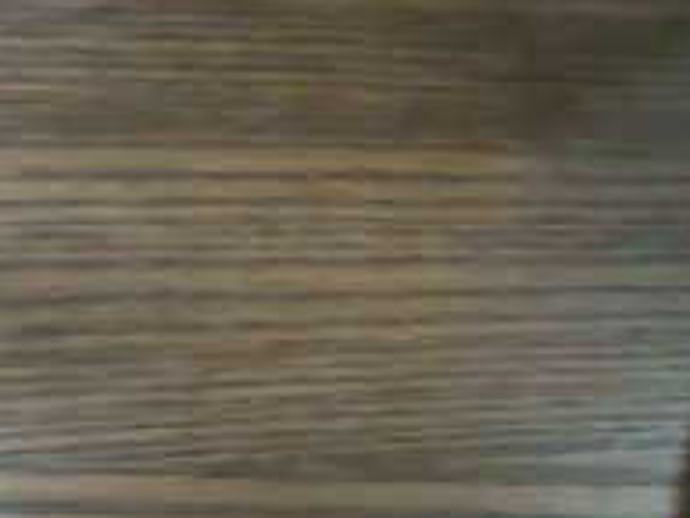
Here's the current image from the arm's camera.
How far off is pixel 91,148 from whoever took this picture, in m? 0.114 m
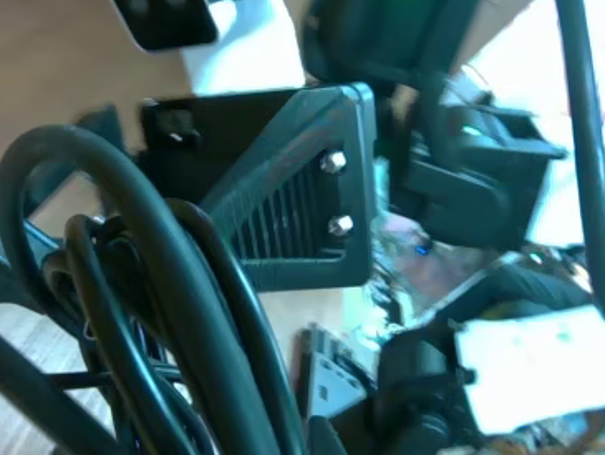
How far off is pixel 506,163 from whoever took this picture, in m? 0.248 m
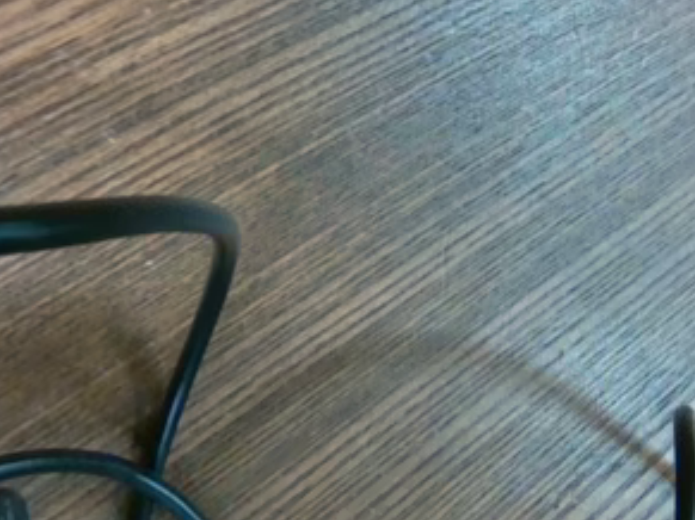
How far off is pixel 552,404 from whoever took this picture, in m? 0.160 m
